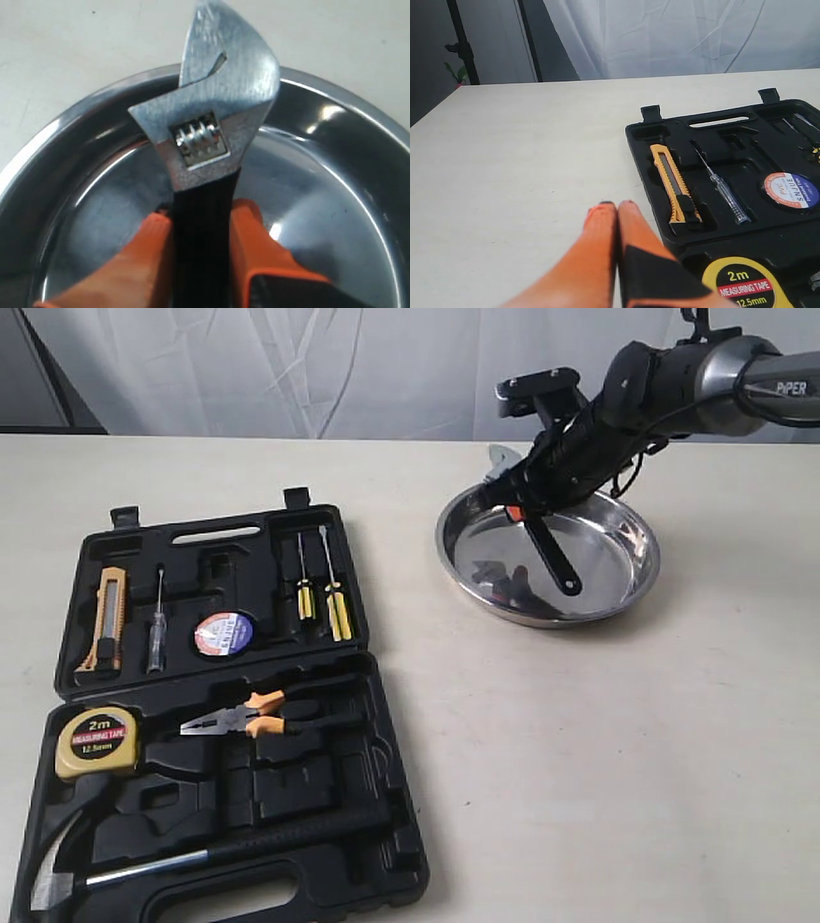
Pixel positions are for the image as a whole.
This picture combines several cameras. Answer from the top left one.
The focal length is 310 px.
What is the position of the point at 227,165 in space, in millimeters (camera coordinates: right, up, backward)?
(8, -8, -103)

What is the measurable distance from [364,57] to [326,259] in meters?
0.121

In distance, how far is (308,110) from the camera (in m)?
0.156

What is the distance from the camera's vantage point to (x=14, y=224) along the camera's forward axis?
14.7 centimetres

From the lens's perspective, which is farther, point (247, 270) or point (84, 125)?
point (84, 125)

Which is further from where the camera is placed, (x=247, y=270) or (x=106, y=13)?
(x=106, y=13)

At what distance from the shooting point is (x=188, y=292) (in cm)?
11.4

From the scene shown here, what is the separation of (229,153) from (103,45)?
13.5cm

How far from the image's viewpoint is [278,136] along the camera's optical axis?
6.85 inches

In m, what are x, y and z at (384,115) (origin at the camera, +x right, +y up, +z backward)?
(0.084, 0.012, -0.149)

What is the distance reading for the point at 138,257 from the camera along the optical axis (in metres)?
0.078

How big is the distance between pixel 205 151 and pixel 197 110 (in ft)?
0.045

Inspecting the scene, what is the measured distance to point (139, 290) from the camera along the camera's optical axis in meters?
0.064

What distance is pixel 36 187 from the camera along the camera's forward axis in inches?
5.88

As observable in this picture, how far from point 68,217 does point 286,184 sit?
117 mm

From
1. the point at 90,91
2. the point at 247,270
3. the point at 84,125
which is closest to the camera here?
the point at 247,270

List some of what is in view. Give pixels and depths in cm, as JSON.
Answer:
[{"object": "bowl", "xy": [333, 168], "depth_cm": 16.9}]

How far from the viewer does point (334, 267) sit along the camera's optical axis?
0.164 metres
